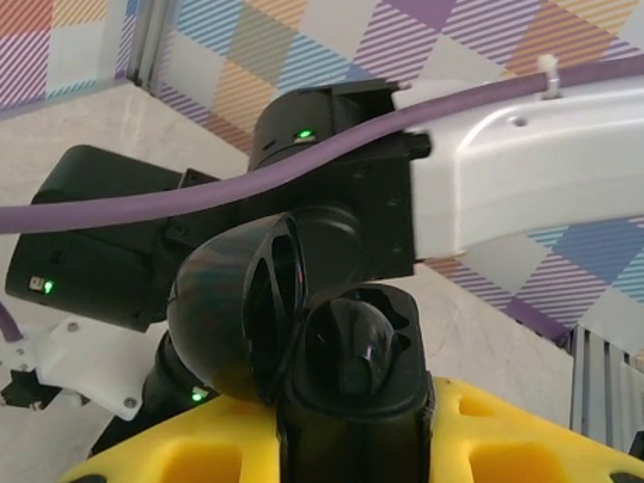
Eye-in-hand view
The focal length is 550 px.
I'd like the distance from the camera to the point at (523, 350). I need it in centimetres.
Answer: 66.0 centimetres
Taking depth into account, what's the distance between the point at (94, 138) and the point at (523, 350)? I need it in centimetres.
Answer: 57.3 centimetres
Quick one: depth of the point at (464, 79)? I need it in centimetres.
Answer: 66.8 centimetres
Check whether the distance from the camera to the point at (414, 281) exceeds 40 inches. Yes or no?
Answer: No
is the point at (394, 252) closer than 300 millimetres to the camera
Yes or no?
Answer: Yes
